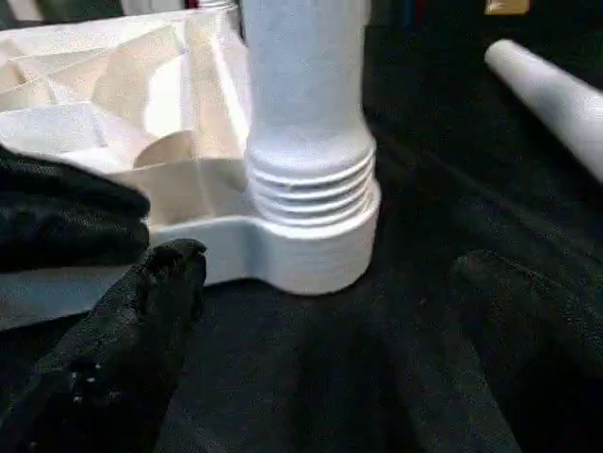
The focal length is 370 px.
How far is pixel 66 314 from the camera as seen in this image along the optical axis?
0.536 feet

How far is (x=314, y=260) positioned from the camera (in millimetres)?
155

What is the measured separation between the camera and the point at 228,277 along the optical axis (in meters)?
0.18

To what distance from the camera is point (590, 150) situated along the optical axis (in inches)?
7.82

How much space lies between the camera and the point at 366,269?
0.587 ft

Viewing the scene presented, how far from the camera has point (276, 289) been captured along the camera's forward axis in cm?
17.3

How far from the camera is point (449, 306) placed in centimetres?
15.9
